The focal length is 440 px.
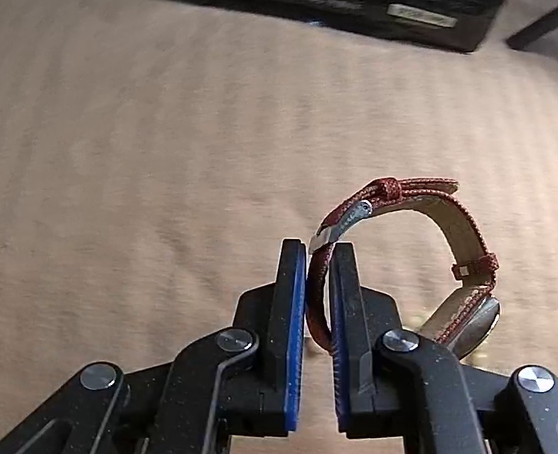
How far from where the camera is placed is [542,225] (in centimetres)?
24.2

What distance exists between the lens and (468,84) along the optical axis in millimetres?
275

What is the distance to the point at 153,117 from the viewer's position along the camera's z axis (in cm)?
22.4

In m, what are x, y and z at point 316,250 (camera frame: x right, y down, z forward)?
(0.010, 0.007, 0.120)

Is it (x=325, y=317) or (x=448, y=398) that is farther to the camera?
(x=325, y=317)

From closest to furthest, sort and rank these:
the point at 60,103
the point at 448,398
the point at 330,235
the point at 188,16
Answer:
1. the point at 448,398
2. the point at 330,235
3. the point at 60,103
4. the point at 188,16

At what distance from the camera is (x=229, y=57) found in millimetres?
247

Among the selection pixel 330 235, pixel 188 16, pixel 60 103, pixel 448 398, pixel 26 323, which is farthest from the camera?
pixel 188 16

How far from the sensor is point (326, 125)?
241 mm

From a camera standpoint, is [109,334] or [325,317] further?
[109,334]

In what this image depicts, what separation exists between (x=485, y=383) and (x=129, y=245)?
0.167 meters

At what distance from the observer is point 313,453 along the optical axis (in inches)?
7.10

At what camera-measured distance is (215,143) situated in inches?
8.87

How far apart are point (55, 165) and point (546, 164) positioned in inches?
12.04

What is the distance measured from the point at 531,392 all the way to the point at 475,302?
5.9cm

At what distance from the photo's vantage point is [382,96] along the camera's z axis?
0.256 meters

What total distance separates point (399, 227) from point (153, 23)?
0.193 metres

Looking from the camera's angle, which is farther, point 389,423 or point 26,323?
point 26,323

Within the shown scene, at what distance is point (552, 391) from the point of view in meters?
0.064

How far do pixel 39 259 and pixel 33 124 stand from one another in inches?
2.99

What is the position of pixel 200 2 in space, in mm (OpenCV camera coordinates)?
(-54, -145, 258)

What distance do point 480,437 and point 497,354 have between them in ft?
0.584

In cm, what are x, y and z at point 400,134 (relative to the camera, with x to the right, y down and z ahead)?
(7.2, -5.4, 24.8)
